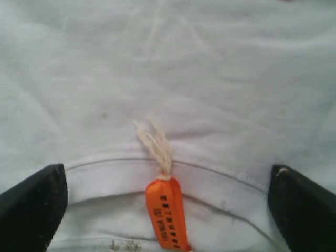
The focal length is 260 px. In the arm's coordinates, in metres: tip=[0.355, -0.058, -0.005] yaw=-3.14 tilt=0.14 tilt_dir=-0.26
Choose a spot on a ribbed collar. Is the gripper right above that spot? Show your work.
Ribbed collar: at (105, 176)
Spot straight below the gripper: (170, 183)
Error right in the picture ≈ -0.036 m
Error up in the picture ≈ -0.006 m (measured in the arm's xy plane; from this camera angle, the point appears above the landing spot)
Picture right, in the arm's axes = (cos(yaw), sin(yaw)) = (cos(-3.14), sin(-3.14)) = (-1.000, -0.002)
Picture up, in the arm's axes = (-sin(yaw), cos(yaw)) = (0.002, -1.000)
Move = error right × picture right + error up × picture up = -0.036 × (-1.000, -0.002) + (-0.006) × (0.002, -1.000) = (0.036, 0.006) m
New position = tip + move = (0.355, -0.058) + (0.036, 0.006) = (0.391, -0.052) m
Distance to move = √(0.036² + 0.006²) = 0.036 m
Lined up (within 0.02 m)? 0.036 ≥ 0.02, so no
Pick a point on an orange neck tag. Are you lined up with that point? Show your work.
Orange neck tag: at (167, 214)
Spot straight below the gripper: (170, 183)
Error right in the picture ≈ -0.001 m
Error up in the picture ≈ -0.014 m
Picture right, in the arm's axes = (cos(yaw), sin(yaw)) = (cos(-3.14), sin(-3.14)) = (-1.000, -0.002)
Picture up, in the arm's axes = (-sin(yaw), cos(yaw)) = (0.002, -1.000)
Move = error right × picture right + error up × picture up = -0.001 × (-1.000, -0.002) + (-0.014) × (0.002, -1.000) = (0.001, 0.014) m
New position = tip + move = (0.355, -0.058) + (0.001, 0.014) = (0.356, -0.044) m
Distance to move = √(0.001² + 0.014²) = 0.014 m
Lined up (within 0.02 m)? 0.014 < 0.02, so yes
